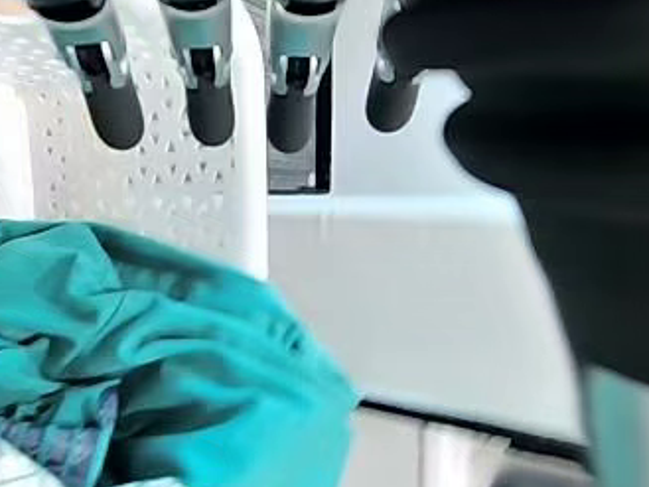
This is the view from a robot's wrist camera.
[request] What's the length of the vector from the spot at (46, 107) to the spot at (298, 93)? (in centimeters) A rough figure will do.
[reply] Around 25 cm.
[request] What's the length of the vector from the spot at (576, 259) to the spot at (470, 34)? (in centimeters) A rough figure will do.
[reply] Around 3 cm.
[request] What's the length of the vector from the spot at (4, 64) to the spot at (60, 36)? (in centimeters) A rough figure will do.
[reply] Around 23 cm.
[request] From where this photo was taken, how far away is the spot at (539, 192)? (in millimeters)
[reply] 73 mm, roughly.
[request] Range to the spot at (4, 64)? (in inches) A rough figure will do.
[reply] Somewhere near 12 in.
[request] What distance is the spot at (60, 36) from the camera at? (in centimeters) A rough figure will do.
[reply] It's roughly 12 cm from the lens.
